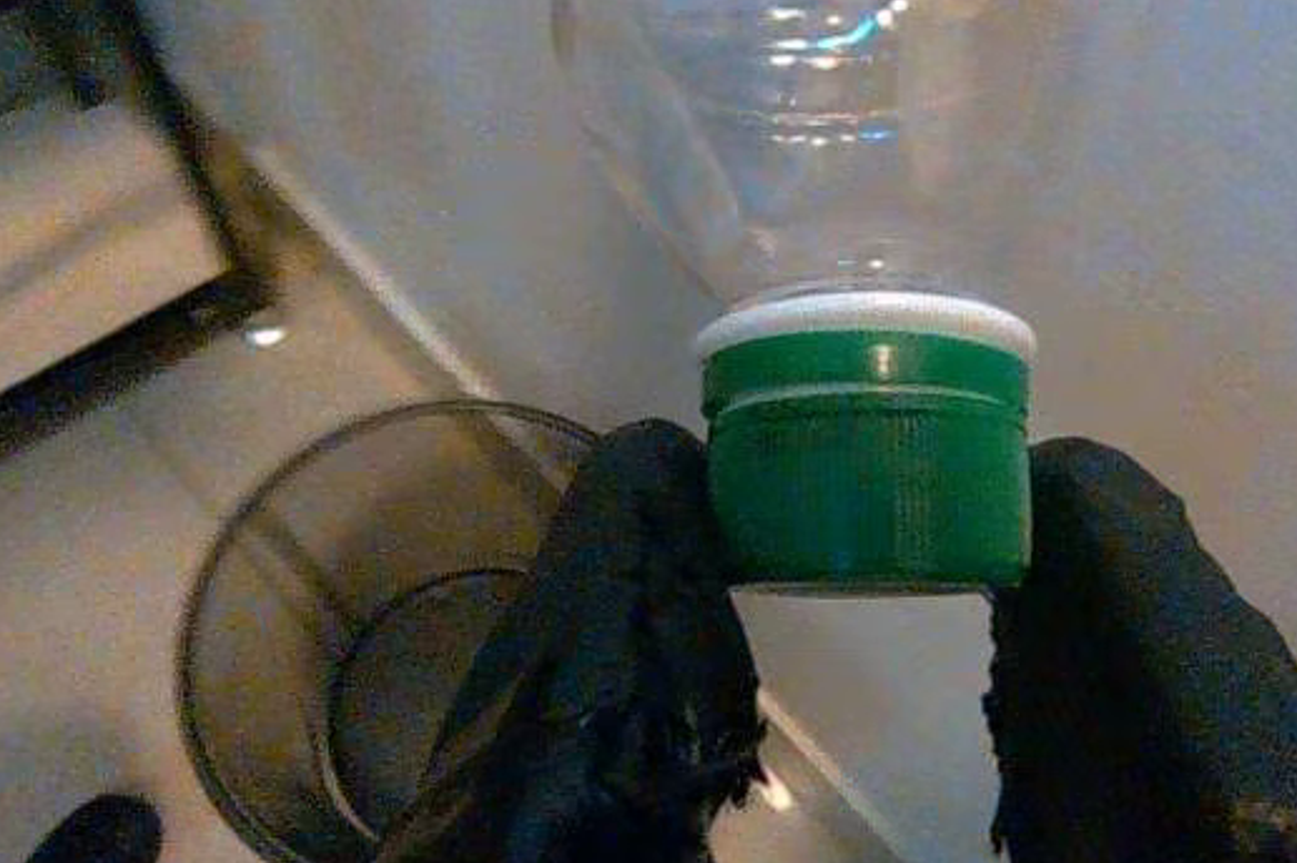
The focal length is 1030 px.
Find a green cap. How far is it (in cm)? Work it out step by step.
Location: (869, 447)
Edge pixels: (712, 463), (1025, 458)
Span in the image = √((1025 - 712)² + (463 - 458)²) = 313 px
Real span ≈ 2.5 cm
Depth = focal length × real span / span in the image = 1030 × 2.5 / 313 = 8.2 cm
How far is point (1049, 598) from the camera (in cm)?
8.1
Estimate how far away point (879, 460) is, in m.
0.076
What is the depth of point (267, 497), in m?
0.563
